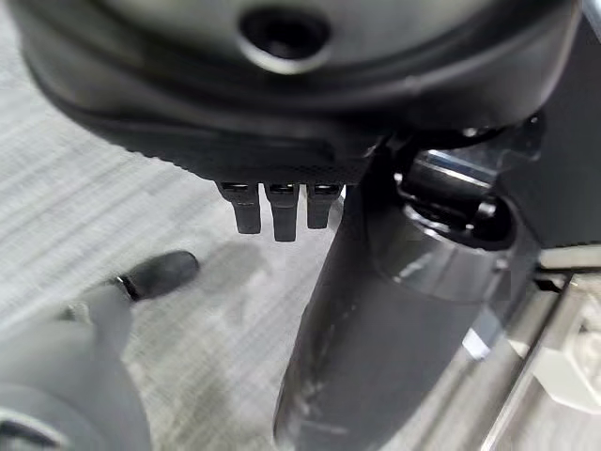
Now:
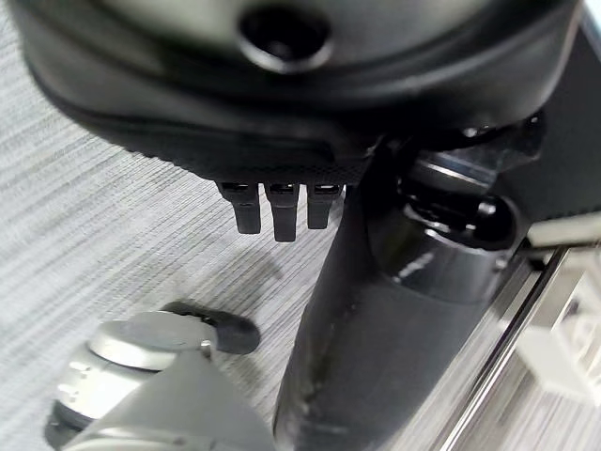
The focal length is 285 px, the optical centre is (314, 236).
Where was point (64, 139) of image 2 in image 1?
[81, 174]
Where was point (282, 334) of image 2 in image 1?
hidden
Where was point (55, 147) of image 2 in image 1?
[73, 183]
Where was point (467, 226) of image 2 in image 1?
on the gripper
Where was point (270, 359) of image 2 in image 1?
hidden
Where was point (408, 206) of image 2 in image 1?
on the gripper
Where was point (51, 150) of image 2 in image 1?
[68, 186]
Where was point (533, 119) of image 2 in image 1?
on the gripper
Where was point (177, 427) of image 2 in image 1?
out of view
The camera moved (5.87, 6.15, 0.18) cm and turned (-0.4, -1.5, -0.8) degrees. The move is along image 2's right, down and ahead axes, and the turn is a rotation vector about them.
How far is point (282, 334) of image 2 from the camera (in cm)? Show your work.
In image 1: hidden, so can't triangulate
Depth by eye ≈ 64.9 cm
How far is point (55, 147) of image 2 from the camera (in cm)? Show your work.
In image 1: (73, 183)
Lens distortion: small
Without the rotation = (73, 183) rotated by (0.4, 1.5, 0.8) degrees = (86, 179)
Shift in y = 179 - 147 = 32 px
Pixels from centre = 179 - 236 = -57 px
Depth = (focal length * move down - pixels from centre * move ahead) / shift = (285 * 6.15 - (-57) * 0.18) / 32 = (1752.75 - (-10.26)) / 32 = 1763.01 / 32 = 55.1 cm
